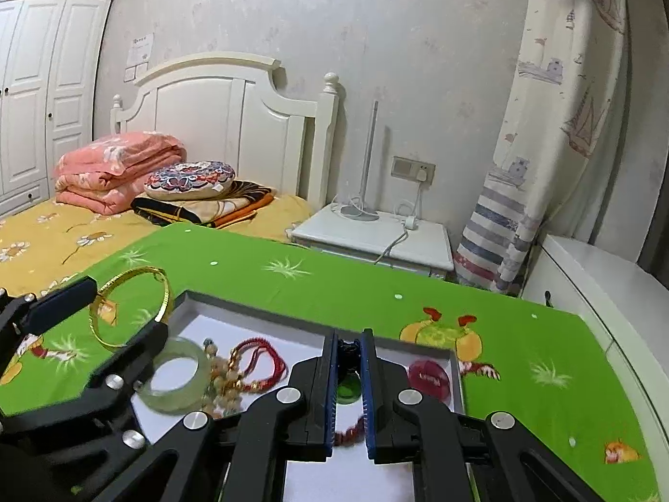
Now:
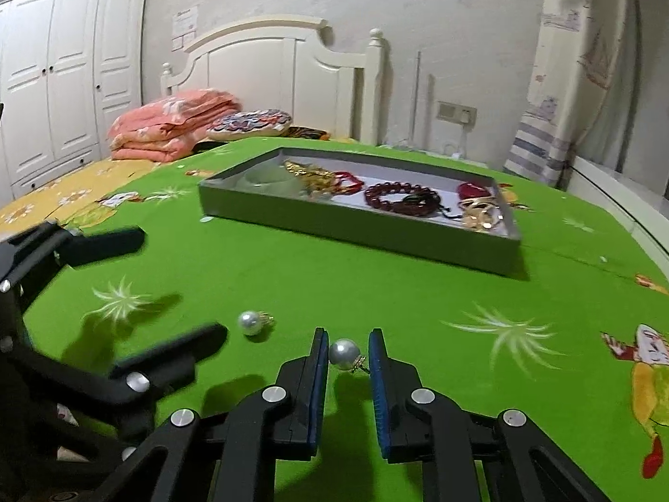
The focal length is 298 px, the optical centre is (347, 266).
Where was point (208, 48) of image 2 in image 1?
[159, 83]
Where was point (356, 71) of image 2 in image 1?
[307, 120]
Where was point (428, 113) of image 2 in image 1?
[382, 169]
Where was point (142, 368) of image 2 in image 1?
on the gripper
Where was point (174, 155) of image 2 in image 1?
[112, 208]
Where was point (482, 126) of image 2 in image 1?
[440, 184]
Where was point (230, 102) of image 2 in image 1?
[175, 147]
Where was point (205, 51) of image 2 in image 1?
[154, 87]
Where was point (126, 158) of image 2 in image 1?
[68, 203]
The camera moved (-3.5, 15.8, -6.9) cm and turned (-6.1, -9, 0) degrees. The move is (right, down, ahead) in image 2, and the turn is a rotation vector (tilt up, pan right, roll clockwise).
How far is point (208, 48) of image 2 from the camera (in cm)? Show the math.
Same point in image 1: (159, 83)
Lens distortion: too large to triangulate
Depth by eye ≈ 126.1 cm
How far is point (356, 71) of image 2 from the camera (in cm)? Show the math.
Same point in image 1: (307, 120)
Lens distortion: too large to triangulate
Depth by eye ≈ 113.0 cm
